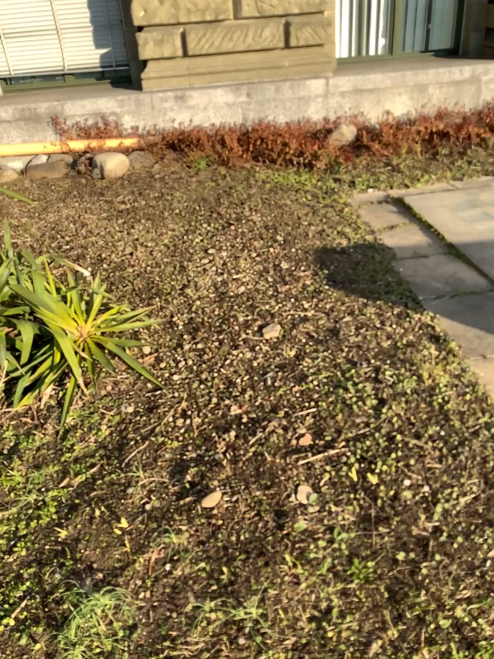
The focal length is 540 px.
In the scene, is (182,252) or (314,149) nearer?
(182,252)

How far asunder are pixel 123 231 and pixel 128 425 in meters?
1.94

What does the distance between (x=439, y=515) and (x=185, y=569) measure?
0.73 m

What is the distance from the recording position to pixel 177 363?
7.35ft

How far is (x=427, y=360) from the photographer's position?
7.19 ft

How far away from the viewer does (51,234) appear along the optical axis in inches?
142

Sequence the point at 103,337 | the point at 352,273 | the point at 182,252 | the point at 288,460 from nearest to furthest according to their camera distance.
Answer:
the point at 288,460 → the point at 103,337 → the point at 352,273 → the point at 182,252

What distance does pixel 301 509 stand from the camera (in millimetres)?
1564

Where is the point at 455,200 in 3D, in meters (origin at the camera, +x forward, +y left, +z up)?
(3.75, -1.45, 0.84)

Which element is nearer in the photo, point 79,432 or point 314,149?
point 79,432

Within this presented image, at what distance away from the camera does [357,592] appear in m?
1.36

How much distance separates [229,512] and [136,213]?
9.06 ft

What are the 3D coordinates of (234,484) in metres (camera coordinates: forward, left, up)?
(1.66, 0.04, -0.49)

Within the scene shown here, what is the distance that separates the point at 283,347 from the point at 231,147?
3.18 metres

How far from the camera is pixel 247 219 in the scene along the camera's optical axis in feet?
12.2

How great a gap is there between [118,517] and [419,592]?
33.6 inches

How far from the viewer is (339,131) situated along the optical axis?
4910 millimetres

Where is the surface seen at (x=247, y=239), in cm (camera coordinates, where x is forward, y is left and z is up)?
(338, -1, 52)

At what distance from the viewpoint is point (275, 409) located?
76.8 inches

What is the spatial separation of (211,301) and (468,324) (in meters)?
1.20

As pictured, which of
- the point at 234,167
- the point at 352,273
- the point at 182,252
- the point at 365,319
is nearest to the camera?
the point at 365,319

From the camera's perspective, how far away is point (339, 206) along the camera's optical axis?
12.8 feet

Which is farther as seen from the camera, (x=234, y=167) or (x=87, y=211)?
(x=234, y=167)
